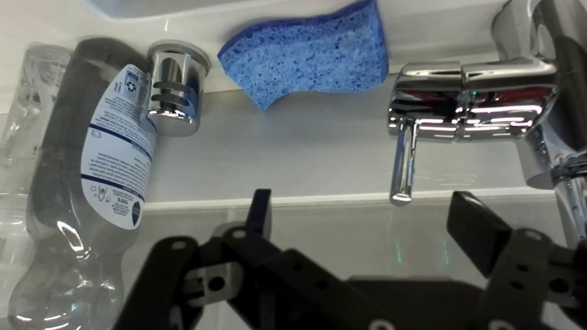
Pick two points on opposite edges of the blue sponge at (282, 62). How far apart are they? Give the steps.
Actual size ≈ 10.8 cm
Edges: (227, 75), (384, 41)
Apparent size = sqrt((384 - 227)^2 + (75 - 41)^2) = 161 px
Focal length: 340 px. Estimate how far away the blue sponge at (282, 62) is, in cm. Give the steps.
Distance = focal length * actual size / apparent size = 340 * 10.8 / 161 = 22.8 cm
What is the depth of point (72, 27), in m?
0.231
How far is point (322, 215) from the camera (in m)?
0.258
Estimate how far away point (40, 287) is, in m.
0.192
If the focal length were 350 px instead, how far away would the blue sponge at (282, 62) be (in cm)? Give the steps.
Distance = focal length * actual size / apparent size = 350 * 10.8 / 161 = 23.5 cm
